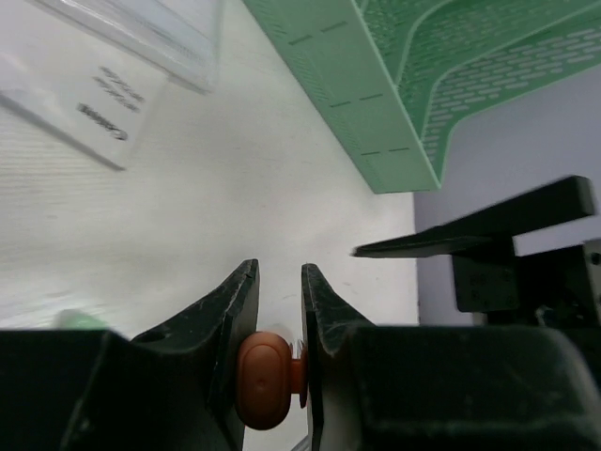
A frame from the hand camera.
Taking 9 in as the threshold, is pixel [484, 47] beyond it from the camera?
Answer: yep
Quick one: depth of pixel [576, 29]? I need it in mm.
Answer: around 465 mm
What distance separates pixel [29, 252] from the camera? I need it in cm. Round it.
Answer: around 20 cm
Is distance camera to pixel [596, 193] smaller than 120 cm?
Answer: yep
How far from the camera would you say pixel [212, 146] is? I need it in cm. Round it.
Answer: around 29 cm
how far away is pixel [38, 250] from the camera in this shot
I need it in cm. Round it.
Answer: around 20 cm
